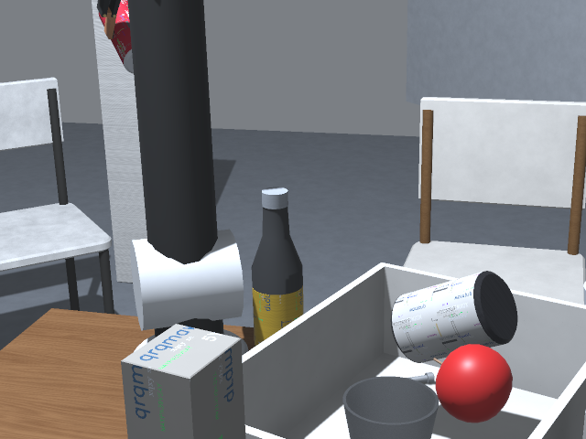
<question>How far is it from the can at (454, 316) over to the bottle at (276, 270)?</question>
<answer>23.8 centimetres.</answer>
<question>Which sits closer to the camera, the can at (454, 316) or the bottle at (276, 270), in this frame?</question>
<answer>The can.</answer>
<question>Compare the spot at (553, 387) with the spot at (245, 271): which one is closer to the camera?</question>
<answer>The spot at (553, 387).</answer>
